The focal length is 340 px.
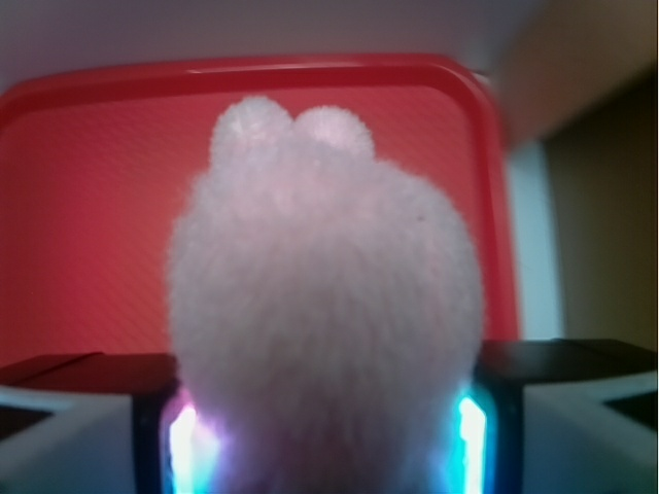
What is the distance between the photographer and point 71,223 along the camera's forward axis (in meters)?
0.27

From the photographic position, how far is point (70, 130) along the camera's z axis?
0.894ft

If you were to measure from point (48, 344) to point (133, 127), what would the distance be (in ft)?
0.63

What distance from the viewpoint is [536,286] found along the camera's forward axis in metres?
0.27

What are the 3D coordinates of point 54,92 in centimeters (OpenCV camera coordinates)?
(-22.1, -13.7, 26.9)

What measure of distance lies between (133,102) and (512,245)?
0.33 m

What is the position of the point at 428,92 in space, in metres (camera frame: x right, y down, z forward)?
(0.099, -0.137, 0.284)

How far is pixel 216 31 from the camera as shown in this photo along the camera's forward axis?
9.97 inches

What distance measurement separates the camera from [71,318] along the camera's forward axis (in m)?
0.27

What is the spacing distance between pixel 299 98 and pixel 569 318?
288 millimetres

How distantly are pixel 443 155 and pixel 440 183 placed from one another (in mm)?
24

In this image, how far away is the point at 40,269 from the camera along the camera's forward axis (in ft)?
0.87

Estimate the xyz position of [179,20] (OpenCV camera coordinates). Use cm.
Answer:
(-10.0, -17.3, 24.1)

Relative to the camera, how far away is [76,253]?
0.27m

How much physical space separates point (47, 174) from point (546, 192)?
0.42 m

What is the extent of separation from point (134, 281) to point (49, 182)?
0.367 ft

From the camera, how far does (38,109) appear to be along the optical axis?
27.2cm

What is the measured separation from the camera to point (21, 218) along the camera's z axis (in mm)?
266
